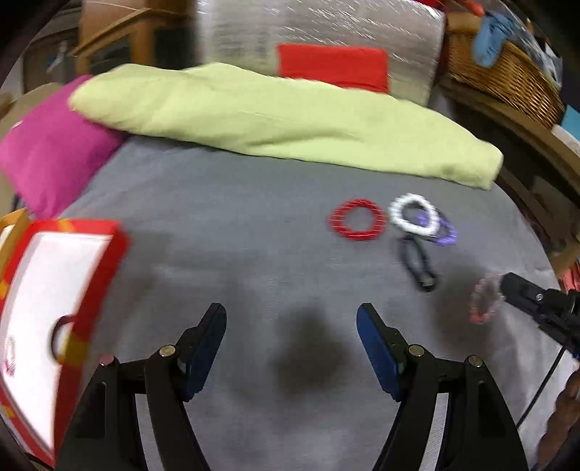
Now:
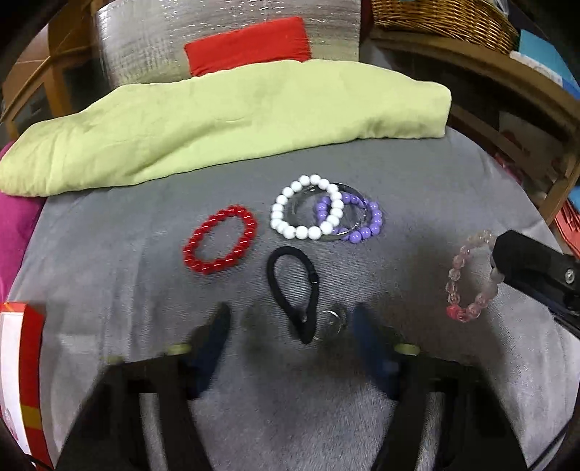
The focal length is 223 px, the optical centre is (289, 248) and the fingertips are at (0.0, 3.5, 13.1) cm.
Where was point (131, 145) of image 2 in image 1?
[264, 120]
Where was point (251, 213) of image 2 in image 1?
[376, 208]
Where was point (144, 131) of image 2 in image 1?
[278, 112]
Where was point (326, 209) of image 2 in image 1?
[425, 220]
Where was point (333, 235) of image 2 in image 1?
[430, 236]
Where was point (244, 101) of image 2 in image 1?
[360, 121]
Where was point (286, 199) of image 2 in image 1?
[400, 205]
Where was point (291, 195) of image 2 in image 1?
[403, 203]
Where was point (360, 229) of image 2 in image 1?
[444, 237]
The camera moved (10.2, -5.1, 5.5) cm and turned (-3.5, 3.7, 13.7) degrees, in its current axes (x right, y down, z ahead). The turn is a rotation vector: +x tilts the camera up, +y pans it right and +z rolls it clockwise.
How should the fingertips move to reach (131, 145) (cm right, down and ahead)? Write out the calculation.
Same point in image 1: (264, 120)
Lens distortion: too large to triangulate
Depth ≈ 20.6 cm
Right of the camera ≈ -20.1 cm
Down from the camera ≈ -13.0 cm
Offset = (right, down, depth) - fingertips = (-20.1, -13.0, 20.6) - (0.0, 3.5, 13.1) = (-20.1, -16.5, 7.5) cm
Between the fingers? no
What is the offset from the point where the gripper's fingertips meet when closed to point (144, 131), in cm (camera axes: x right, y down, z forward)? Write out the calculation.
Same point in image 1: (278, 112)
Lens distortion: too large to triangulate
Depth ≈ 20.6 cm
Right of the camera ≈ -18.3 cm
Down from the camera ≈ -14.7 cm
Offset = (right, down, depth) - fingertips = (-18.3, -14.7, 20.6) - (0.0, 3.5, 13.1) = (-18.3, -18.2, 7.5) cm
Between the fingers? no
